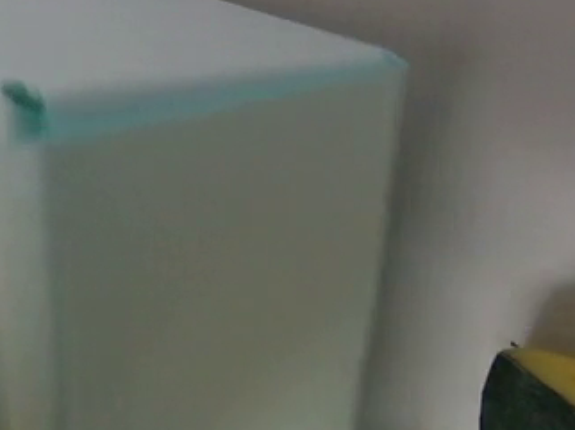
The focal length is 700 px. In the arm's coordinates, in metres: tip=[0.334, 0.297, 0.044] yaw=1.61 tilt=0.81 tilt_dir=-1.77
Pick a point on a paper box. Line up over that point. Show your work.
Paper box: at (177, 289)
Where the gripper would land: (217, 377)
Offset right in the picture ≈ 0.009 m (as if seen from straight overhead; perspective puts the point's pixel left of the landing spot)
Offset up in the picture ≈ 0.023 m
Picture right, in the arm's axes = (cos(yaw), sin(yaw)) = (cos(1.61), sin(1.61)) = (-0.039, 0.999)
Picture up, in the arm's axes = (-sin(yaw), cos(yaw)) = (-0.999, -0.039)
Move = offset right × picture right + offset up × picture up = 0.009 × (-0.039, 0.999) + 0.023 × (-0.999, -0.039) = (-0.023, 0.008) m
New position = tip + move = (0.334, 0.297) + (-0.023, 0.008) = (0.311, 0.305) m
Distance to move = √((-0.023)² + 0.008²) = 0.024 m
Already lined up (within 0.02 m)? 0.024 ≥ 0.02, so no
